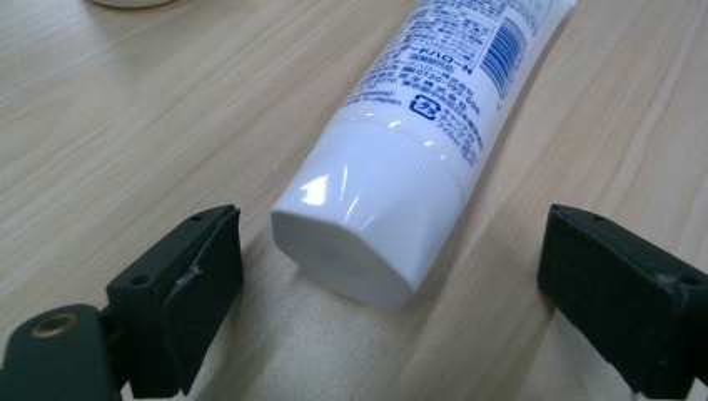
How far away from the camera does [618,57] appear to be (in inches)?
5.57

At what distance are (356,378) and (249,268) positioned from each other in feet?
0.13

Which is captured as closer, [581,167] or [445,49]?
[445,49]

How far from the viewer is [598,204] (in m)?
0.11

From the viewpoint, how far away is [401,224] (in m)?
0.07

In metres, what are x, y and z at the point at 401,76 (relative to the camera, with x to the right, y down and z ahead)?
(0.011, -0.029, 0.084)

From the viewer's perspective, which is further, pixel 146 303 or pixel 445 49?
pixel 445 49

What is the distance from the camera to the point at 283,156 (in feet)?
0.39

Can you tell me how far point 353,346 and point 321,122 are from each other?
0.241 feet

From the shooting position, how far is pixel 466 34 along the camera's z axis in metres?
0.10

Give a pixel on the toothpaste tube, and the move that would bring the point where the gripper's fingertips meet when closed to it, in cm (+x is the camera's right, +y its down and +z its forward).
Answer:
[393, 208], offset (-0.3, -0.5, -4.4)

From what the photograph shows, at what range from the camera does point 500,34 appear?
10.1 cm

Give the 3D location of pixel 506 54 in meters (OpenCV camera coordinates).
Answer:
(0.043, -0.040, 0.099)

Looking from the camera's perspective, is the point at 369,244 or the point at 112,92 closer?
the point at 369,244

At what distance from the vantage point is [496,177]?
115 mm

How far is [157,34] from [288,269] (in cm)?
11.7

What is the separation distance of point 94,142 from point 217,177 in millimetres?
46

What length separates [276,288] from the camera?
98 mm
